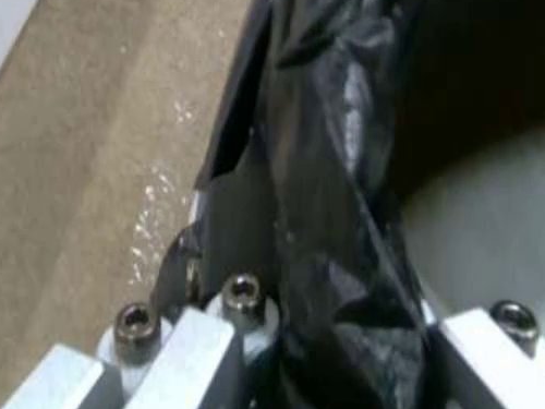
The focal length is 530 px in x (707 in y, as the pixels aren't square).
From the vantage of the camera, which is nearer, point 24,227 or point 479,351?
point 479,351

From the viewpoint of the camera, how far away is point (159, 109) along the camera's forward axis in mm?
646

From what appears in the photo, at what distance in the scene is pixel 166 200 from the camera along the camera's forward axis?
0.600 meters

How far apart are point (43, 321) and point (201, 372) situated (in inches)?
19.49

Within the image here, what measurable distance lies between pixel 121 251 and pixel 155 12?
269 mm

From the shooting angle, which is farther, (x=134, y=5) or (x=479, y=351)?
(x=134, y=5)

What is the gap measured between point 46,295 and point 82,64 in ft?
0.752

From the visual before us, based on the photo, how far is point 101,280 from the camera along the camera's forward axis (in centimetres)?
54.9

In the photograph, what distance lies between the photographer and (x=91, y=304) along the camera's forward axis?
53.6 centimetres

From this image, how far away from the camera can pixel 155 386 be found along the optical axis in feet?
0.252

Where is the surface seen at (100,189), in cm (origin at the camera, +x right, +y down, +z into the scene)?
(-19.2, -1.3, 58.8)

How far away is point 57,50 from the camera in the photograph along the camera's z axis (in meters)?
0.647

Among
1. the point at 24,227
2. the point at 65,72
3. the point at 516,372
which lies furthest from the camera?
the point at 65,72

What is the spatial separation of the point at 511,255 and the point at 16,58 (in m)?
0.587

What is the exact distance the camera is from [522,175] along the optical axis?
0.763ft

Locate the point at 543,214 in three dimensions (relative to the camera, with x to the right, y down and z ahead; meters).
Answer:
(0.112, 0.003, 0.231)

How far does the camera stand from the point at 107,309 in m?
0.538
